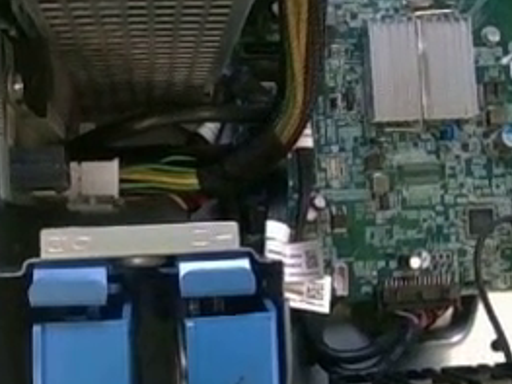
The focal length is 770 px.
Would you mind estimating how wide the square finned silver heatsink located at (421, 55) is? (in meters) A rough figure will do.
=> about 0.04 m
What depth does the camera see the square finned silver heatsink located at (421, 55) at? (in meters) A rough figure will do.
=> about 0.31 m
